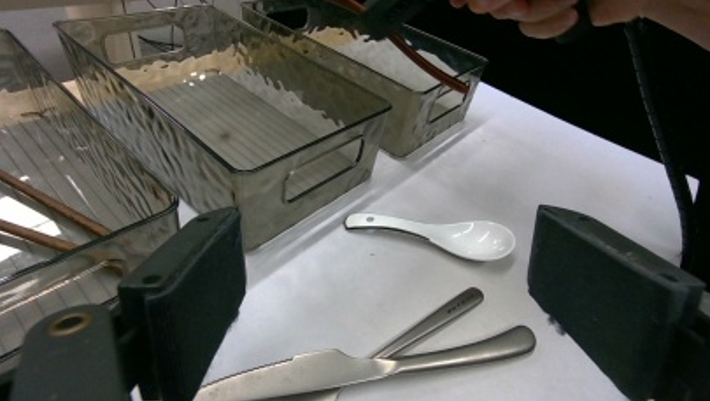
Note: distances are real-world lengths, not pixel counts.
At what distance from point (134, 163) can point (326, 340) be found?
15.6cm

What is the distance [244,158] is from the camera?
1.142 feet

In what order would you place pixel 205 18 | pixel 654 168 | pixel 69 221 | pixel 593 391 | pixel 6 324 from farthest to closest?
1. pixel 654 168
2. pixel 205 18
3. pixel 69 221
4. pixel 593 391
5. pixel 6 324

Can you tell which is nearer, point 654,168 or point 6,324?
point 6,324

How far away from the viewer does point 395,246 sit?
304 millimetres

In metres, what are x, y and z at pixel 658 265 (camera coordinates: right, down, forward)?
(0.054, 0.012, 0.067)

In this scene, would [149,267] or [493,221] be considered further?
[493,221]

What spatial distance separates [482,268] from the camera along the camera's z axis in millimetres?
302

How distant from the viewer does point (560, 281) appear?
0.085 meters

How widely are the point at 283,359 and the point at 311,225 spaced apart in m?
0.113

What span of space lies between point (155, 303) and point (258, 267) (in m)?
0.212

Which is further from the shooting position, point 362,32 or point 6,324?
point 362,32

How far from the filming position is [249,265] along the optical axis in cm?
26.8

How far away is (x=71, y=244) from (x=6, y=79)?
0.184 m

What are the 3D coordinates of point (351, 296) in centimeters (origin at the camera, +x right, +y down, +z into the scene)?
(-0.2, 6.6, 26.2)

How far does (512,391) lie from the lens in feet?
0.761

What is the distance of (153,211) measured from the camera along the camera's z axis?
0.760 feet

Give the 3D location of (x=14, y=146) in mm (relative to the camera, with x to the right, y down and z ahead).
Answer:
(-276, -44, 308)

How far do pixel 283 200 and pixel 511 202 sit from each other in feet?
0.753

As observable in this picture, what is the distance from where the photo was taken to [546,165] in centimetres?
43.6

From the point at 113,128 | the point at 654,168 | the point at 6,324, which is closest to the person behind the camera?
the point at 6,324

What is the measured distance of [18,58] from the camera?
307 millimetres

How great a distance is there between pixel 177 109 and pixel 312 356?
29.4 centimetres
